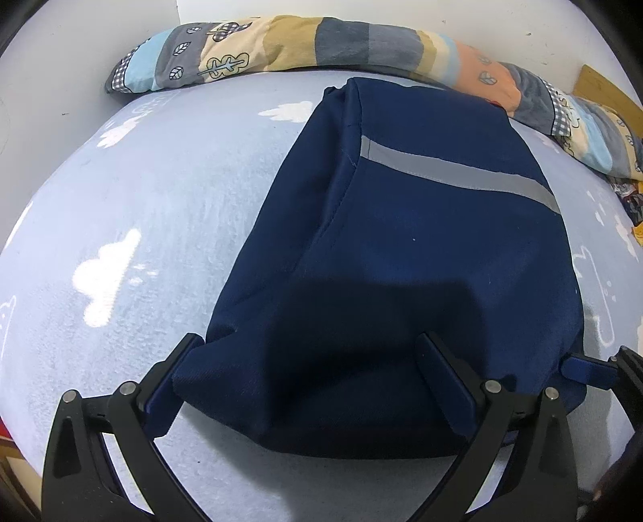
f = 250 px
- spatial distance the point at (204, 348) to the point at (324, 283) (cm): 5.6
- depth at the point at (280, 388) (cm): 8.3
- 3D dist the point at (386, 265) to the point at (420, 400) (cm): 6.4
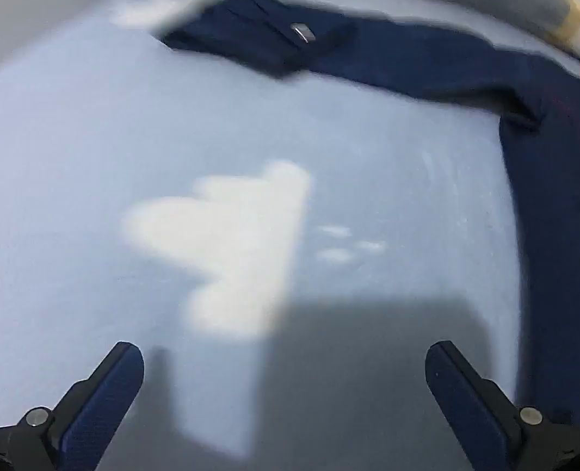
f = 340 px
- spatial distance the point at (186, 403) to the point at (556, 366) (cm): 16.2
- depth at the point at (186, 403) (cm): 11.8
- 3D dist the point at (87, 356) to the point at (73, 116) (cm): 21.9
